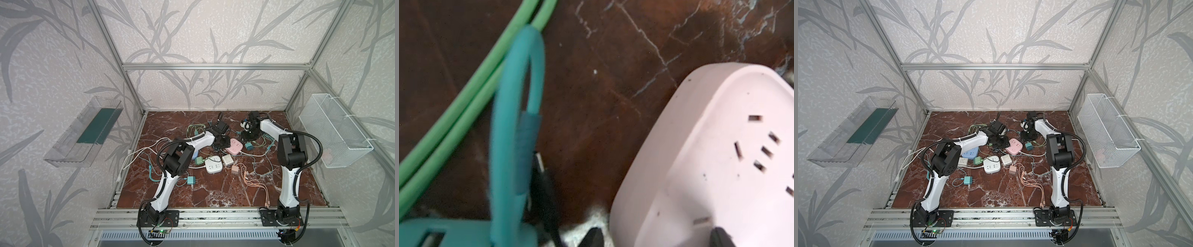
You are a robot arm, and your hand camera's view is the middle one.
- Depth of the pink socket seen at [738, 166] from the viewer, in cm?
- 9.0 cm.
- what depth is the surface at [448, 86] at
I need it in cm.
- 9.4 cm.
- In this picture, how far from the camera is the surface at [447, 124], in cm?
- 9.1 cm.
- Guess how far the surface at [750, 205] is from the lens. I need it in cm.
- 9.4 cm.
